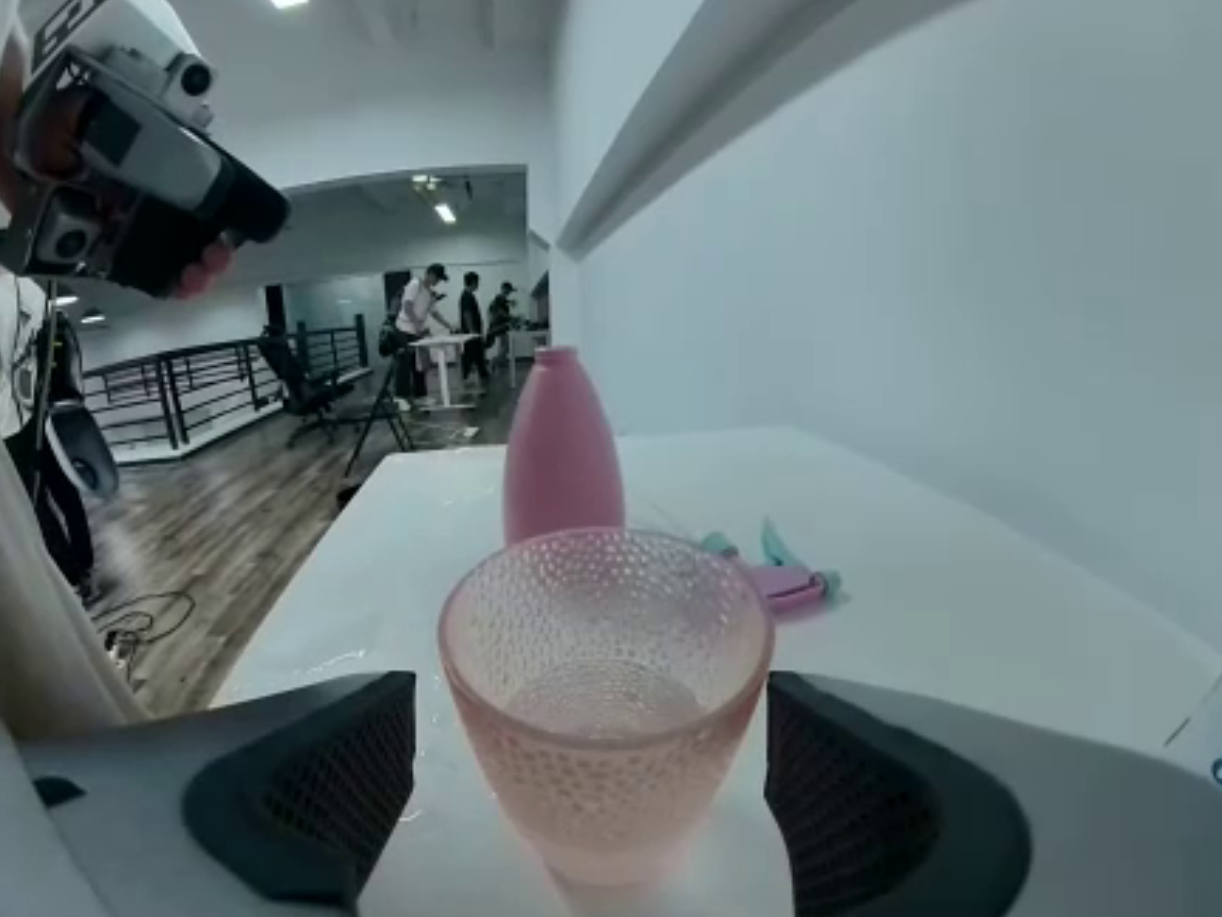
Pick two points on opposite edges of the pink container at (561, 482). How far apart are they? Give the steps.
Real size ~ 6.2 cm
Edges: (511, 448), (609, 436)
Apparent size = sqrt((609 - 511)**2 + (448 - 436)**2) = 99 px
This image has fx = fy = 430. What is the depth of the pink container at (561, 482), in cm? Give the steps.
Distance from the camera = focal length * real size / apparent size = 430 * 6.2 / 99 = 26.9 cm
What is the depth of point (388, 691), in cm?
7.7
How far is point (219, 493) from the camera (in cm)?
255.3
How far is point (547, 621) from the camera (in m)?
0.129
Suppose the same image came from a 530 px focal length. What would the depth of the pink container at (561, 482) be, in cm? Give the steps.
Distance from the camera = focal length * real size / apparent size = 530 * 6.2 / 99 = 33.2 cm
